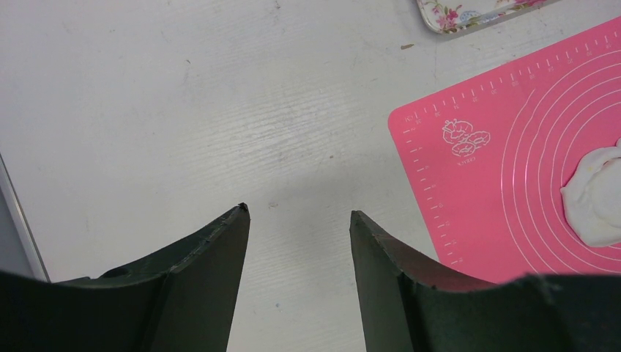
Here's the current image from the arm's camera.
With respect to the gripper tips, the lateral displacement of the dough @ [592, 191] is 27.3 cm to the right.
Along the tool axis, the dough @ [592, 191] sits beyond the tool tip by 10.2 cm.
